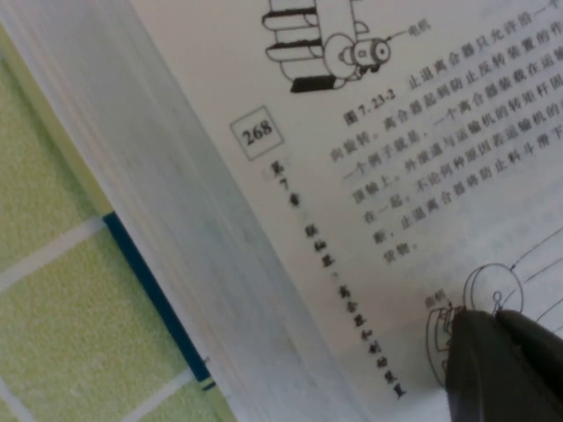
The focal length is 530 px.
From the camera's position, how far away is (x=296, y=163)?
0.406 ft

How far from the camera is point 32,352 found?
12.5 cm

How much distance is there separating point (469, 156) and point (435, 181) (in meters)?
0.010

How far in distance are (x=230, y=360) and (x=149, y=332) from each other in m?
0.021

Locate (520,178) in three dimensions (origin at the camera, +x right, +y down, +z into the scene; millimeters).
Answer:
(58, -10, 129)

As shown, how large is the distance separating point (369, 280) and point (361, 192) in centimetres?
2.1

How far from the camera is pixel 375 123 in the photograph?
0.125 metres

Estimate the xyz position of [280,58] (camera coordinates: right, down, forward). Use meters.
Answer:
(0.000, -0.037, 0.122)

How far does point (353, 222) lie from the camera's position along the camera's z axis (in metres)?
0.126

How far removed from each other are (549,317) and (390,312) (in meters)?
0.041

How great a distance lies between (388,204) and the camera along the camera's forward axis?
126 millimetres

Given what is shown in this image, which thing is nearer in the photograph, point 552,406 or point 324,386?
point 552,406

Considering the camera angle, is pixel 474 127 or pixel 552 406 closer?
pixel 552 406

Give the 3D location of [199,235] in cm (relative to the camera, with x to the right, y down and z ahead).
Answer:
(-1.9, 0.4, 12.7)

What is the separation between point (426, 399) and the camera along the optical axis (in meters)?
0.131

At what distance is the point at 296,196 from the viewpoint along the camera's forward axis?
0.124m

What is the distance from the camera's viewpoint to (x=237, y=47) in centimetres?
12.1

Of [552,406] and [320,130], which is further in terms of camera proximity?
[320,130]

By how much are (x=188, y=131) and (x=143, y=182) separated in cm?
1.7

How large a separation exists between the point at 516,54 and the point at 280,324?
0.280ft

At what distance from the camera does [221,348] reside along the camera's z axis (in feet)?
0.429
